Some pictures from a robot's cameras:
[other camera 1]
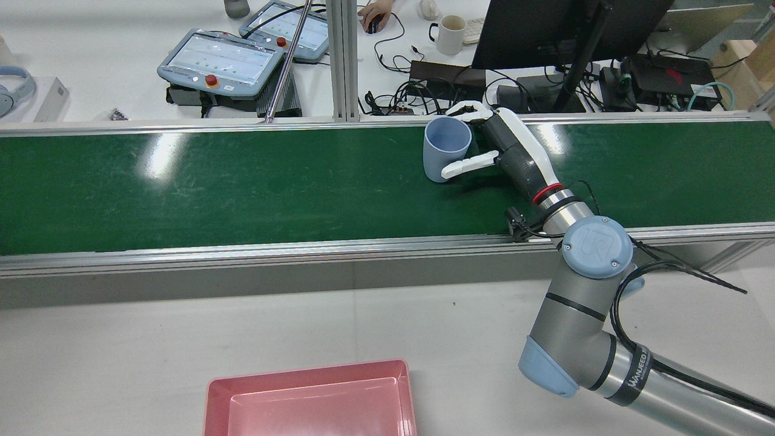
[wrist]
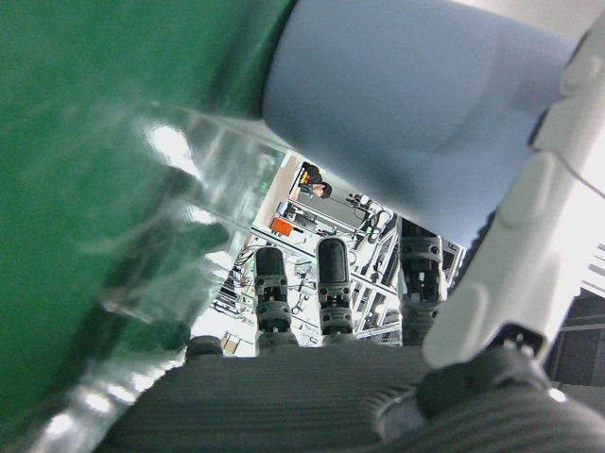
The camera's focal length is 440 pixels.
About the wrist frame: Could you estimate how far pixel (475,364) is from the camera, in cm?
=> 7
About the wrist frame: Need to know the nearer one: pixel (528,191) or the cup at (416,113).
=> pixel (528,191)
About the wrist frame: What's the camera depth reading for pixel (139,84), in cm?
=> 6
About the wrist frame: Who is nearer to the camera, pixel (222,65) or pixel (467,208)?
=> pixel (222,65)
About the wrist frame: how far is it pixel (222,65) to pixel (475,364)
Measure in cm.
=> 7
